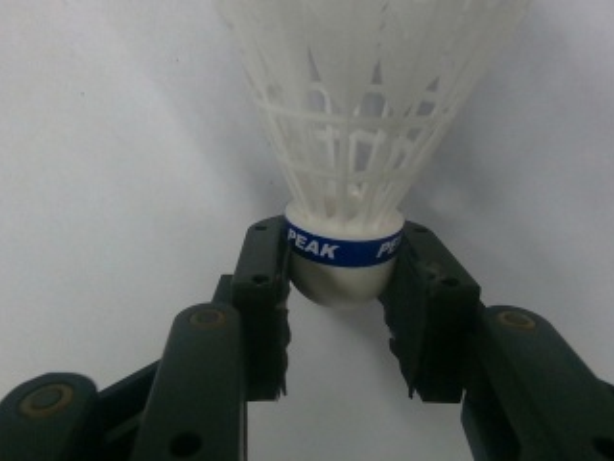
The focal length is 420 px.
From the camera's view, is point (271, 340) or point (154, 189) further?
point (154, 189)

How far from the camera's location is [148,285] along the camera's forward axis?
0.126 meters

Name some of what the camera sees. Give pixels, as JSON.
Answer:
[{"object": "white plastic shuttlecock", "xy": [359, 125]}]

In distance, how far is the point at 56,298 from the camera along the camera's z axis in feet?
0.414

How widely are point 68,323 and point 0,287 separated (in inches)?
0.90

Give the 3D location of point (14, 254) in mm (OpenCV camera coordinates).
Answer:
(-89, 7, 123)

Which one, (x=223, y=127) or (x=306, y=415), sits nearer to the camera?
(x=223, y=127)

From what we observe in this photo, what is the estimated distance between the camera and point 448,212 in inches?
4.88

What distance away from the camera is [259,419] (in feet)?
0.451

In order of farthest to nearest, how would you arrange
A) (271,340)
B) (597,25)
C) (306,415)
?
1. (306,415)
2. (597,25)
3. (271,340)

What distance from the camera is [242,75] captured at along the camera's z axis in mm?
114

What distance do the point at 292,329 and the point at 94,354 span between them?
0.209 ft

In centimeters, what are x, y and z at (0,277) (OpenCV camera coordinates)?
(-9.4, 1.4, 12.4)

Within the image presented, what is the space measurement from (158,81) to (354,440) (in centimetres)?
12.8

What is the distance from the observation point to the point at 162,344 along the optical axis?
0.428 feet

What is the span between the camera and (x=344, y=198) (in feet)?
0.212

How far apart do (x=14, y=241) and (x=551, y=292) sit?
0.164m

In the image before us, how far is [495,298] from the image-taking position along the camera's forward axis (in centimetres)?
13.0
